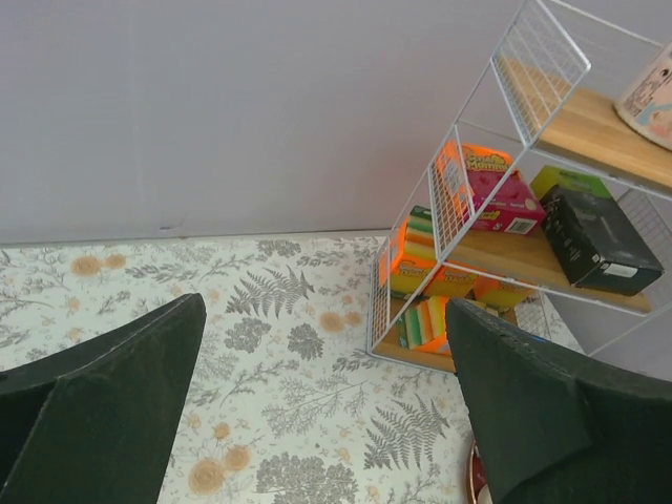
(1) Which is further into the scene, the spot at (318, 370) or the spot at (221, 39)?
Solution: The spot at (318, 370) is more distant.
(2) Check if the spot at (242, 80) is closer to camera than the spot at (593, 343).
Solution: Yep
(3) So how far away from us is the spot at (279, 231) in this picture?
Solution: Maybe 79.1 centimeters.
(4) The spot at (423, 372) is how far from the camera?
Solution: The depth is 66.9 centimeters.
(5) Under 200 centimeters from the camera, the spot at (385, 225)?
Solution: Yep
